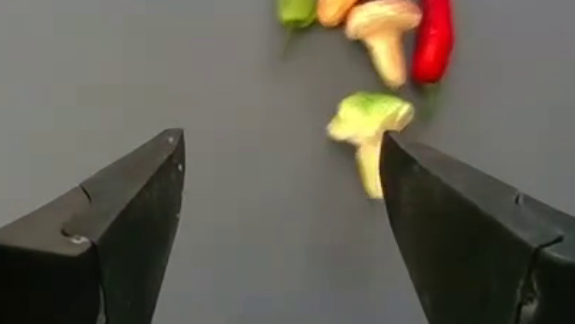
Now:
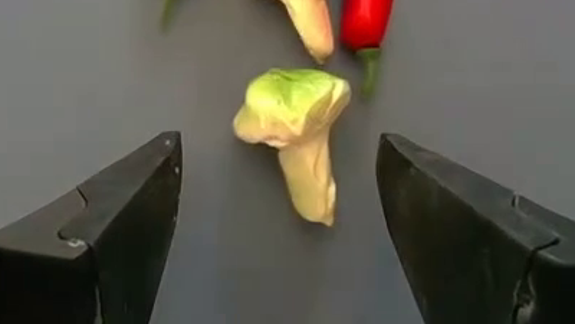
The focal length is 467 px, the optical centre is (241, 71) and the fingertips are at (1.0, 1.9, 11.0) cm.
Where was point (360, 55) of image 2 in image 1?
[424, 87]
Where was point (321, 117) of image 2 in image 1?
[390, 126]
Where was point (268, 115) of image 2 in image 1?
[352, 123]
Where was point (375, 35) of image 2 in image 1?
[436, 74]
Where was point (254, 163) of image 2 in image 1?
[339, 156]
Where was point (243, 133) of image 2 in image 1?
[333, 134]
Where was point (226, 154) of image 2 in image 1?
[318, 148]
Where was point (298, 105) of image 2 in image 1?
[374, 117]
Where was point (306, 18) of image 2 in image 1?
[386, 58]
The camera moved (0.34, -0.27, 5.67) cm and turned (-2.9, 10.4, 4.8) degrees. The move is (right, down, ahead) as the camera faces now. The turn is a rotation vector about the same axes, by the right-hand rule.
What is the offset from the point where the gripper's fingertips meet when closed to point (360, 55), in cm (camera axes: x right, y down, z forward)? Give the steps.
Match in image 1: (424, 87)
Lens distortion: small
Without the rotation = (424, 87) rotated by (2.9, -10.4, -4.8) degrees = (332, 52)
Shift in x = 332 - 360 = -28 px
Pixels from centre = 332 - 241 = 91 px
Depth = (focal length * move right - pixels from centre * move ahead) / shift = (467 * 0.34 - 91 * 5.67) / (-28) = (158.78 - 515.97) / (-28) = -357.19 / (-28) = 12.8 cm
Right of the camera = (x - centre x) * depth / focal length = (360 - 241) * 12.8 / 467 = 3.3 cm
Down from the camera = (y - centre y) * depth / focal length = (55 - 71) * 12.8 / 467 = -0.4 cm
Offset = (right, down, depth) - fingertips = (3.3, -0.4, 12.8) - (1.0, 1.9, 11.0) = (2.3, -2.3, 1.8) cm
Would the fingertips close on that exact spot? no
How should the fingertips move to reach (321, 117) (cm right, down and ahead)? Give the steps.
Match in image 1: (390, 126)
Lens distortion: small
Without the rotation = (390, 126) rotated by (2.9, -10.4, -4.8) degrees = (303, 92)
Shift in y = 92 - 117 = -25 px
Pixels from centre = 92 - 71 = 21 px
Depth = (focal length * move down - pixels from centre * move ahead) / shift = (467 * (-0.27) - 21 * 5.67) / (-25) = (-126.09 - 119.07) / (-25) = -245.16 / (-25) = 9.8 cm
Right of the camera = (x - centre x) * depth / focal length = (321 - 241) * 9.8 / 467 = 1.7 cm
Down from the camera = (y - centre y) * depth / focal length = (117 - 71) * 9.8 / 467 = 1.0 cm
Offset = (right, down, depth) - fingertips = (1.7, 1.0, 9.8) - (1.0, 1.9, 11.0) = (0.7, -0.9, -1.2) cm
Would the fingertips close on that exact spot? maybe
